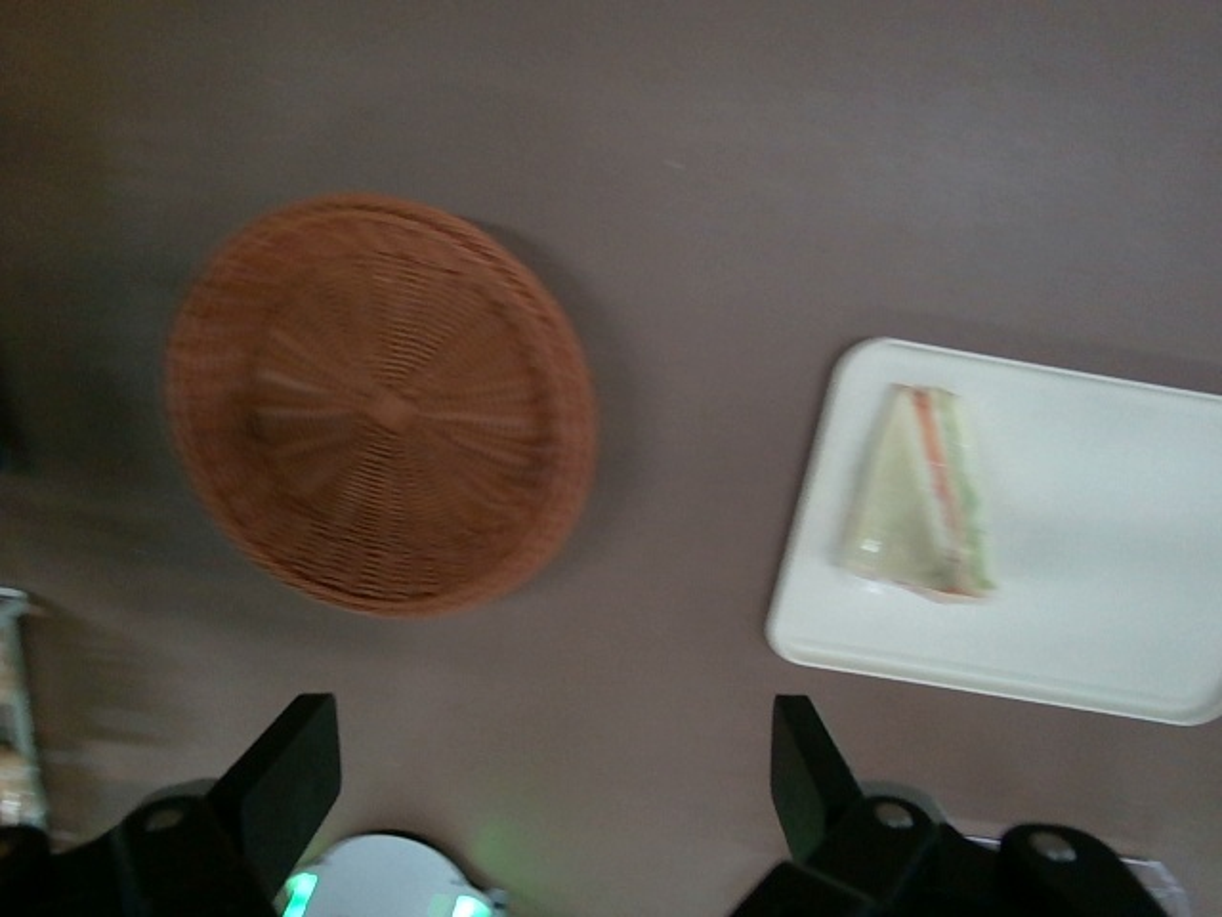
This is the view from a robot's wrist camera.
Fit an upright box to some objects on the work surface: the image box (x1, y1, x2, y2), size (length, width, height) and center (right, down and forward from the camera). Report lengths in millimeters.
1. brown wicker basket: [166, 195, 596, 615]; [285, 279, 57]; [-157, -33, 522] mm

